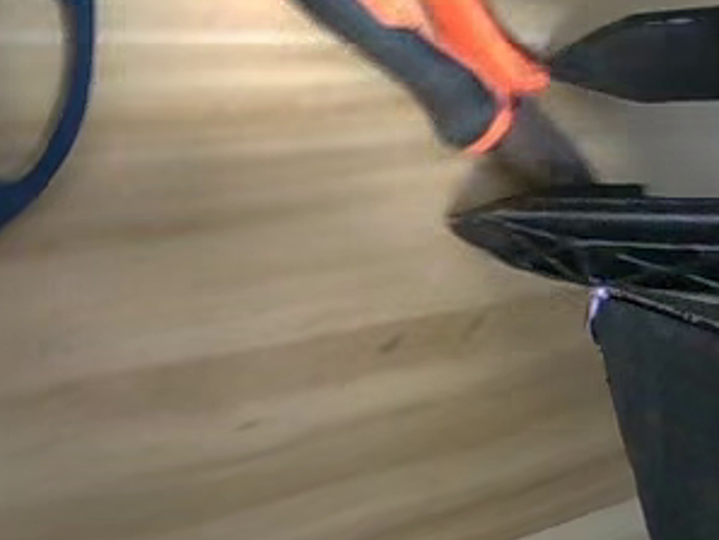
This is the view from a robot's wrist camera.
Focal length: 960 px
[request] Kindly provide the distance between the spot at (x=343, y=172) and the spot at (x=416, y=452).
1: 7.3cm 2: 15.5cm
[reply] 1
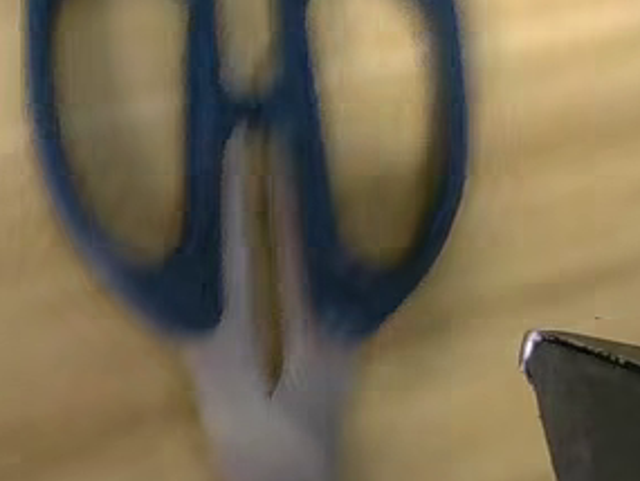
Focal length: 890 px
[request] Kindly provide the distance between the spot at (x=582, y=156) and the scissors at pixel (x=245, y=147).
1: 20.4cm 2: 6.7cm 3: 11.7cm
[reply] 2
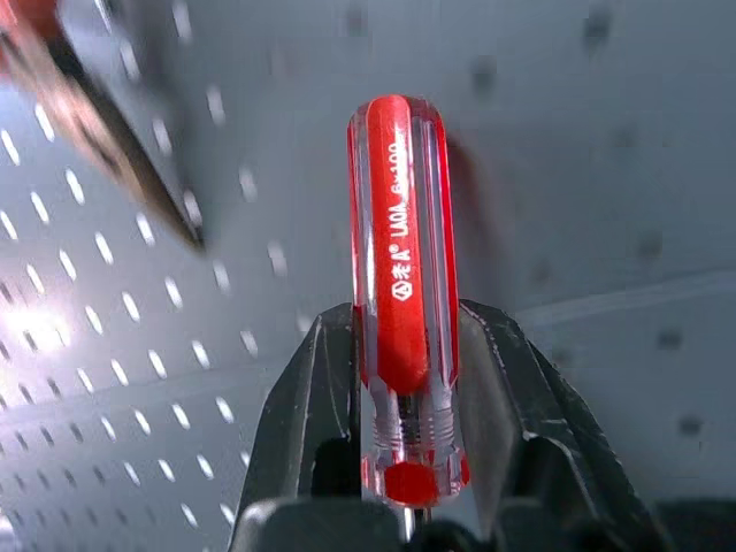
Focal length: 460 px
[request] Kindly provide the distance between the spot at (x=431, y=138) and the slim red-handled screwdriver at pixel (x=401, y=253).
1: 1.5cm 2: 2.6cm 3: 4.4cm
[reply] 2
